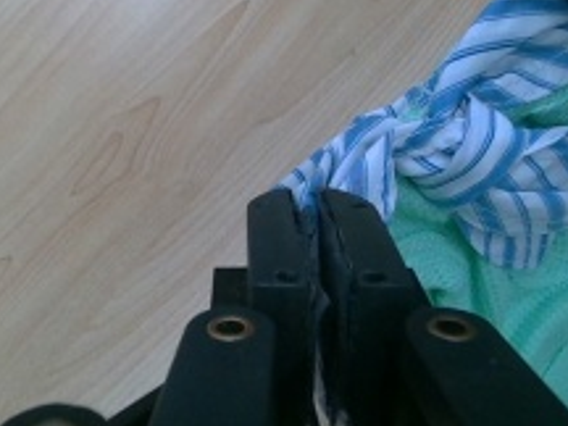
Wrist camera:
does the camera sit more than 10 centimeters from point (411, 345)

No

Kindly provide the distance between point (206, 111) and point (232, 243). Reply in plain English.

~6.7 centimeters

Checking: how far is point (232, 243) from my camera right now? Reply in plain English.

23.9 centimeters or so.

